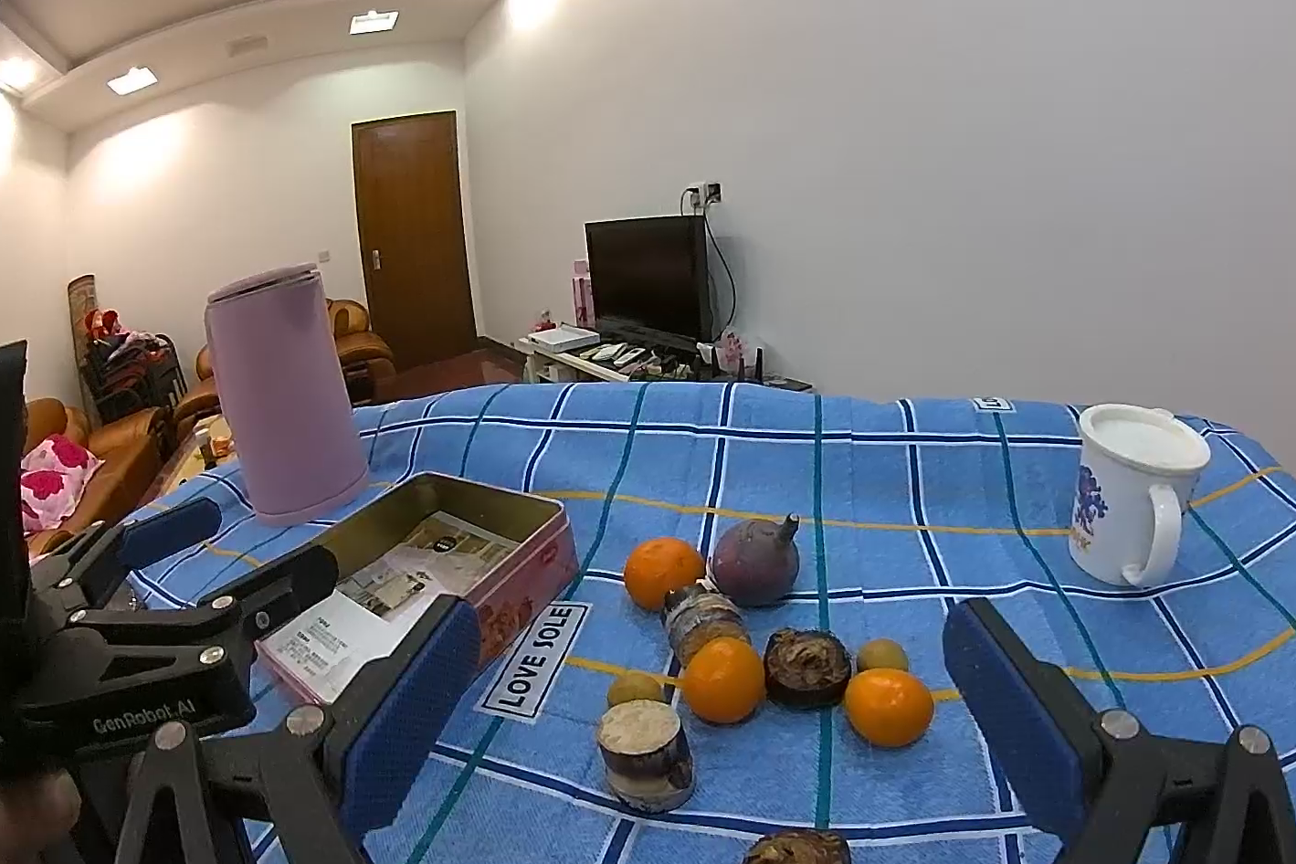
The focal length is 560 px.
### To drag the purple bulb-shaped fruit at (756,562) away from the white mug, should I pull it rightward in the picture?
No.

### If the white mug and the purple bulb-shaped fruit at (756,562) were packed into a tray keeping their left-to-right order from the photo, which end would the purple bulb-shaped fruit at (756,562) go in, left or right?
Left.

